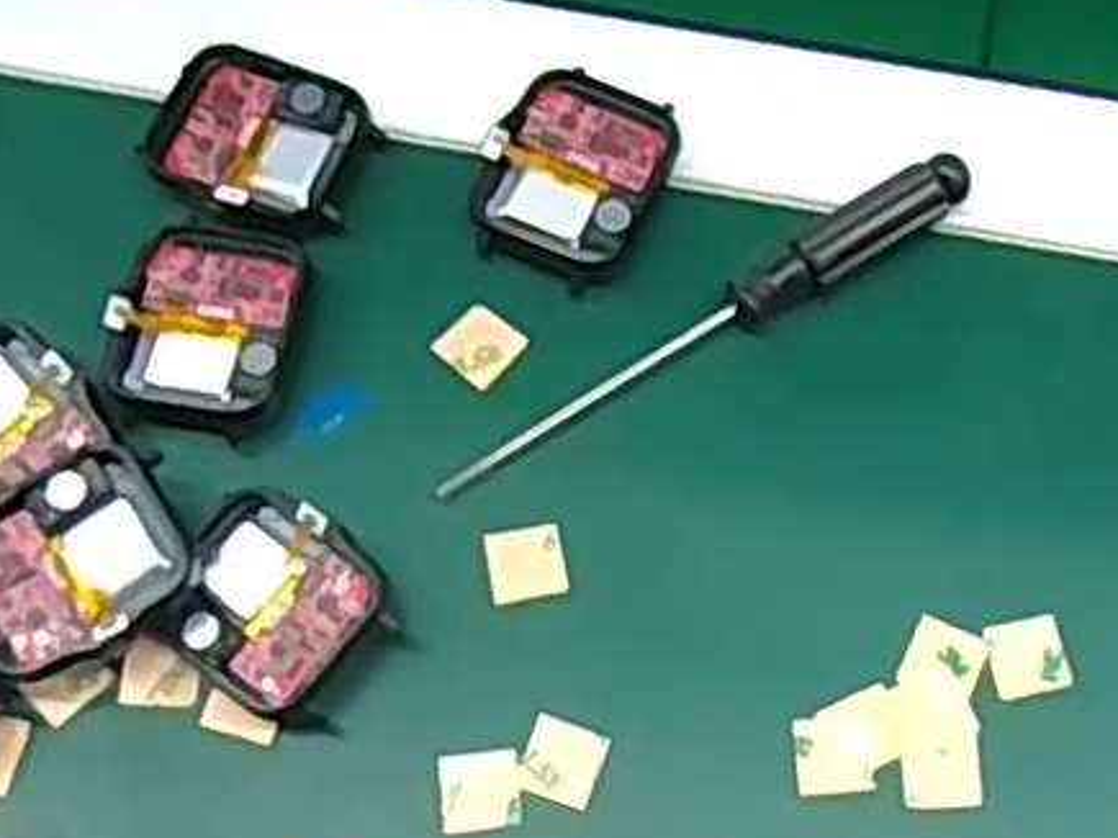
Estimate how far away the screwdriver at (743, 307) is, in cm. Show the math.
Edge pixels: (436, 496), (966, 165)
Physical size across the line of sight ≈ 13.4 cm
Apparent size = sqrt((966 - 436)^2 + (496 - 165)^2) = 625 px
Focal length ≈ 1610 px
Distance from the camera = focal length * physical size / apparent size = 1610 * 13.4 / 625 = 34.5 cm
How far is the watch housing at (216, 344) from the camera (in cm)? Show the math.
Edge pixels: (226, 228), (177, 428)
Physical size across the line of sight ≈ 4.3 cm
Apparent size = sqrt((226 - 177)^2 + (428 - 228)^2) = 206 px
Distance from the camera = focal length * physical size / apparent size = 1610 * 4.3 / 206 = 33.6 cm
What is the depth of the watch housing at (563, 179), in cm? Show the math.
Edge pixels: (612, 86), (535, 266)
Physical size across the line of sight ≈ 4.3 cm
Apparent size = sqrt((612 - 535)^2 + (266 - 86)^2) = 196 px
Distance from the camera = focal length * physical size / apparent size = 1610 * 4.3 / 196 = 35.3 cm
